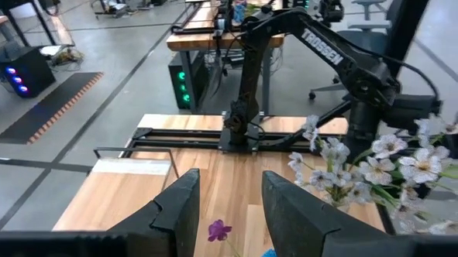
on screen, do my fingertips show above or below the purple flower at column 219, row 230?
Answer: Above
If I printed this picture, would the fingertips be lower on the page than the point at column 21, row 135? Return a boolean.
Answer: True
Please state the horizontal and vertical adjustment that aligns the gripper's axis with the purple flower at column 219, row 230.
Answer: Right: 0.1 centimetres / down: 18.6 centimetres
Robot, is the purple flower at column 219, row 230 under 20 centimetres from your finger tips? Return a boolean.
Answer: False
